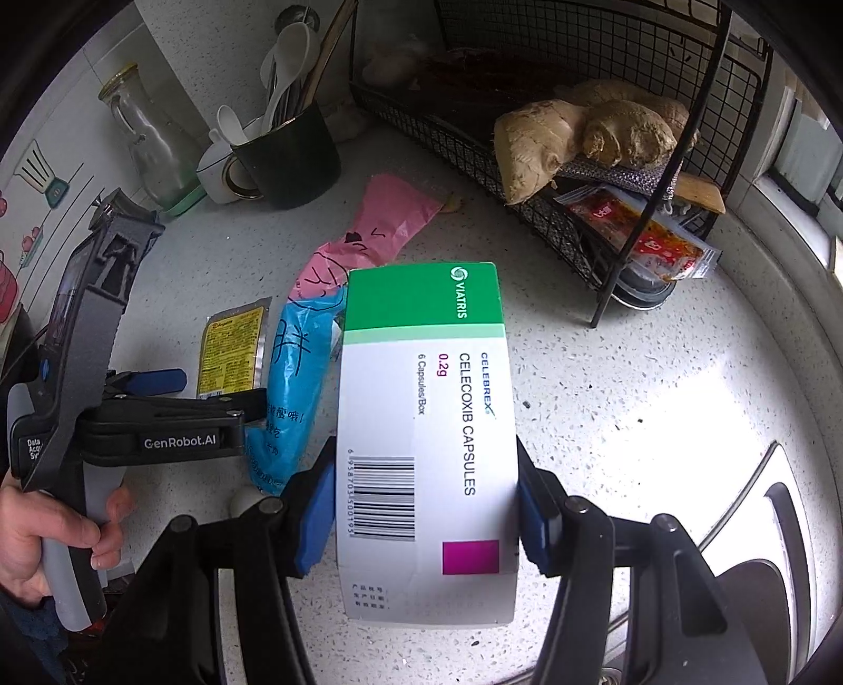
For the smooth cardboard medicine box, the width is 56 millimetres.
In this image, the depth of the smooth cardboard medicine box is roughly 99 millimetres.
